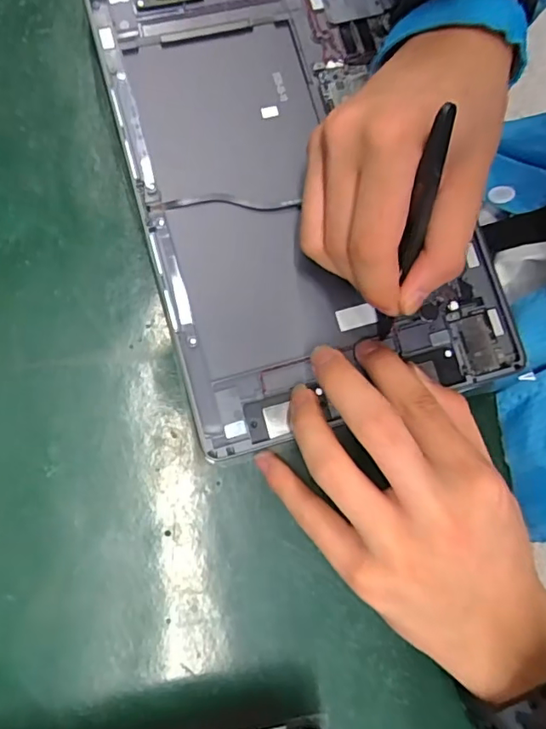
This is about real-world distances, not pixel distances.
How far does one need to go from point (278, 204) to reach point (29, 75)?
15.2 centimetres

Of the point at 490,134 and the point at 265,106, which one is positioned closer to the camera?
the point at 490,134

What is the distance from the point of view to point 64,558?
246 mm

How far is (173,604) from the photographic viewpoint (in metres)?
0.253

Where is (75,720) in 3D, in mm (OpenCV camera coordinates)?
(-89, 159, 240)

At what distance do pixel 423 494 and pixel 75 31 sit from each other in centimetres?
28.9

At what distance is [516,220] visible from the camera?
411mm

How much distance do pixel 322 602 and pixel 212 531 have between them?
0.063m

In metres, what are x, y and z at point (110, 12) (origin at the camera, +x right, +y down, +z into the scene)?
(-0.085, -0.185, 0.258)

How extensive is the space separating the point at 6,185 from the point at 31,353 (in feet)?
0.290

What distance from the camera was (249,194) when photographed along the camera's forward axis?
263 mm

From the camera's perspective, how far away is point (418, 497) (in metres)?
0.201

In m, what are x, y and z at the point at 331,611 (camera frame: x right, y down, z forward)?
(0.027, 0.118, 0.264)

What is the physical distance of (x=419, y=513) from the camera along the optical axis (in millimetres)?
202

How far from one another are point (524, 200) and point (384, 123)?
0.277 metres

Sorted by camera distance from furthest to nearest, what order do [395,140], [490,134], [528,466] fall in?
1. [528,466]
2. [490,134]
3. [395,140]

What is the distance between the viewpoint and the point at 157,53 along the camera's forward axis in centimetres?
26.4

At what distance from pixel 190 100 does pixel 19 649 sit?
10.96 inches

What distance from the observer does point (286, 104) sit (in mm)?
272

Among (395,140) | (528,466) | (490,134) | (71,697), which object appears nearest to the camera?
(395,140)

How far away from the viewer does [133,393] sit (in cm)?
25.8

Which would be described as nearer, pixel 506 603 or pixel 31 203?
pixel 506 603
